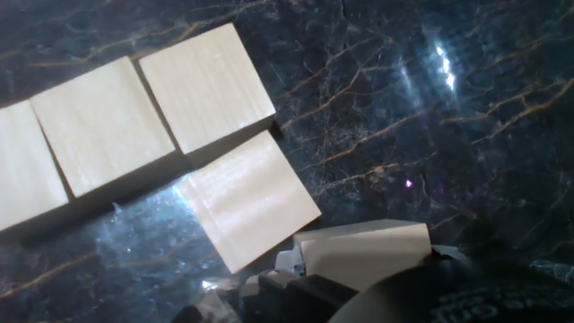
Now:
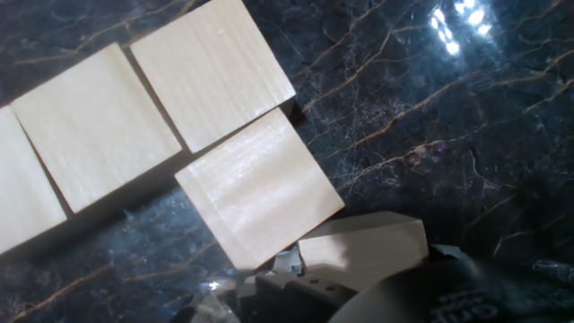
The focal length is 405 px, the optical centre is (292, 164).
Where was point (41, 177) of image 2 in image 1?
[50, 164]
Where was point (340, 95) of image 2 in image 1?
[314, 118]
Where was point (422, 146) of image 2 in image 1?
[381, 167]
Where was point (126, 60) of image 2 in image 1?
[135, 71]
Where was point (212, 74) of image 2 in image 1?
[206, 89]
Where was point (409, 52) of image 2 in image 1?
[374, 88]
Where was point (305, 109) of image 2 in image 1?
[283, 128]
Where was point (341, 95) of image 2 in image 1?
[314, 118]
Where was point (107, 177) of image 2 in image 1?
[108, 168]
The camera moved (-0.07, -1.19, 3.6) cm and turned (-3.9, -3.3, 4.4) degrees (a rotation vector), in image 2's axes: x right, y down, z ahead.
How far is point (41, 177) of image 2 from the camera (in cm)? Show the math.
In image 1: (50, 164)
Lens distortion: small
Without the rotation = (50, 164) rotated by (3.9, 3.3, -4.4) degrees = (80, 154)
Shift in x = 80 - 41 = 39 px
Pixels from centre = 80 - 292 = -212 px
Depth = (focal length × move right - pixels from centre × move ahead) / shift = (405 × (-0.07) - (-212) × 3.6) / 39 = (-28.35 - (-763.2)) / 39 = 734.85 / 39 = 18.8 cm
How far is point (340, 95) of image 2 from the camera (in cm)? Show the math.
In image 1: (314, 118)
Lens distortion: small
Without the rotation = (314, 118) rotated by (3.9, 3.3, -4.4) degrees = (333, 87)
Shift in y = 87 - 95 = -8 px, too small to triangulate
Depth ≈ 25.7 cm
